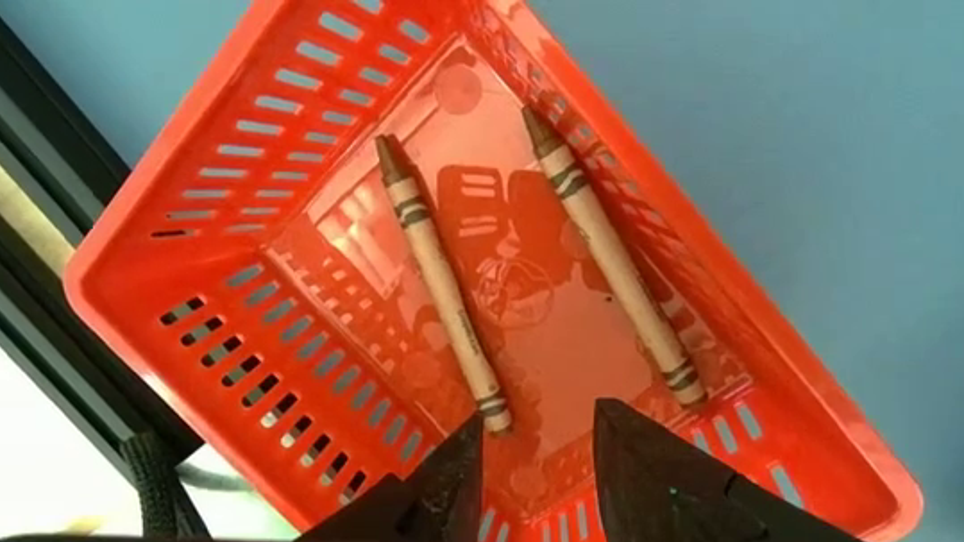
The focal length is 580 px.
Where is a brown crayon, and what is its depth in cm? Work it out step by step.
Location: (566, 176)
Edges: (526, 107), (697, 402)
Apparent size = sqrt((697 - 526)**2 + (402 - 107)**2) = 341 px
Actual size ~ 9.1 cm
Depth = focal length * actual size / apparent size = 580 * 9.1 / 341 = 15.5 cm
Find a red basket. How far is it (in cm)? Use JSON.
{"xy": [244, 285], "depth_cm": 16.5}
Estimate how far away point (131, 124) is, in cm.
17.4
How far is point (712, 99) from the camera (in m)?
0.140
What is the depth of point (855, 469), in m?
0.113
